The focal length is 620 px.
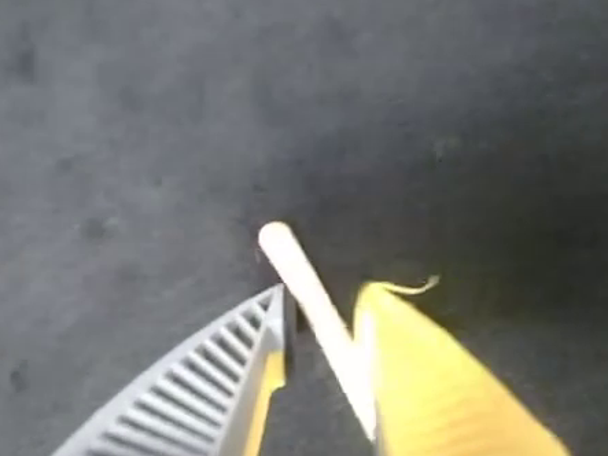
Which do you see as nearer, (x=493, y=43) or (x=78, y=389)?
(x=493, y=43)

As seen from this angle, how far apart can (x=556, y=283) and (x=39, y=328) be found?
10.1 cm

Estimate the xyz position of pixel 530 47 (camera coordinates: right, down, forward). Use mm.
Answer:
(37, -29, 100)

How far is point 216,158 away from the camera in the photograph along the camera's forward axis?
11.0 cm

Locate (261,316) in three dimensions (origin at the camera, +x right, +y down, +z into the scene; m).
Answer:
(-0.008, 0.016, 0.117)

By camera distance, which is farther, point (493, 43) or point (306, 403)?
point (306, 403)

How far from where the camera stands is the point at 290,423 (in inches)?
5.37

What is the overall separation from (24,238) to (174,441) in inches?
2.07

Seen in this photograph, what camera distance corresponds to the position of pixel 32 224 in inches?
4.59

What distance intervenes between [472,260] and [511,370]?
2.7 centimetres

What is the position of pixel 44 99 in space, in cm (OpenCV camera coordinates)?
(-4.4, -2.2, 10.6)

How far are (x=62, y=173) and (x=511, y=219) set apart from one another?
0.081m

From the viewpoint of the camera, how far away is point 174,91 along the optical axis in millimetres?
105

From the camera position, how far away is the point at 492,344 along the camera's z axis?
125 millimetres

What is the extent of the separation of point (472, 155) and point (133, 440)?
7.1 cm

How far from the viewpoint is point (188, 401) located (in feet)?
0.316

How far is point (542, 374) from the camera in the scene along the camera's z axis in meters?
0.128

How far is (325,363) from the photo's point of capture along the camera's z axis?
0.130 meters

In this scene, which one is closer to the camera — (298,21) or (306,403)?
(298,21)

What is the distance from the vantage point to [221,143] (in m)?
0.109

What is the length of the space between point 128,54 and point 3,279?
52mm
